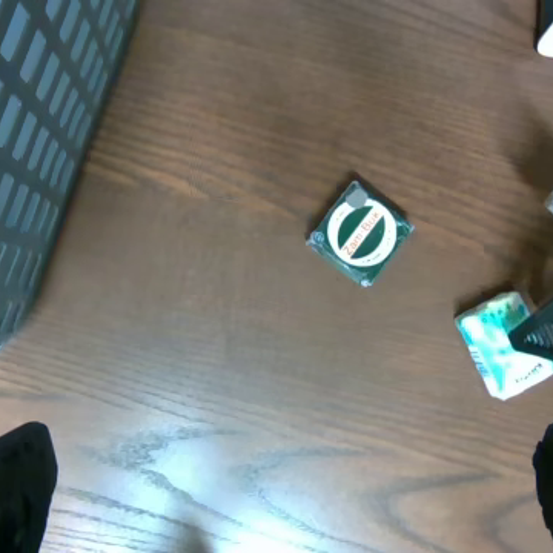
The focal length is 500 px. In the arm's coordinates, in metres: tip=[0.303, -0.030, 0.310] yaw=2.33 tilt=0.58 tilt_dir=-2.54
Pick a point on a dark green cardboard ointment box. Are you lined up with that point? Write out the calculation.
Dark green cardboard ointment box: at (357, 238)
Spot straight below the gripper: (248, 360)
Gap right in the image ≈ 0.084 m
Gap up in the image ≈ 0.099 m
Image right, in the arm's axes = (cos(yaw), sin(yaw)) = (cos(2.33), sin(2.33)) = (-0.688, 0.725)
Image up, in the arm's axes = (-sin(yaw), cos(yaw)) = (-0.725, -0.688)
Move = gap right × image right + gap up × image up = 0.084 × (-0.688, 0.725) + 0.099 × (-0.725, -0.688) = (-0.130, -0.007) m
Target = tip + move = (0.303, -0.030) + (-0.130, -0.007) = (0.173, -0.037) m
Distance to move = √((-0.130)² + (-0.007)²) = 0.130 m
Lined up (within 0.02 m)? 0.130 ≥ 0.02, so no
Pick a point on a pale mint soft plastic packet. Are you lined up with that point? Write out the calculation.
Pale mint soft plastic packet: at (513, 370)
Spot straight below the gripper: (248, 360)
Gap right in the image ≈ 0.213 m
Gap up in the image ≈ -0.005 m
Image right, in the arm's axes = (cos(yaw), sin(yaw)) = (cos(2.33), sin(2.33)) = (-0.688, 0.725)
Image up, in the arm's axes = (-sin(yaw), cos(yaw)) = (-0.725, -0.688)
Move = gap right × image right + gap up × image up = 0.213 × (-0.688, 0.725) + (-0.005) × (-0.725, -0.688) = (-0.143, 0.158) m
Target = tip + move = (0.303, -0.030) + (-0.143, 0.158) = (0.160, 0.128) m
Distance to move = √((-0.143)² + 0.158²) = 0.213 m
Lined up (within 0.02 m)? 0.213 ≥ 0.02, so no
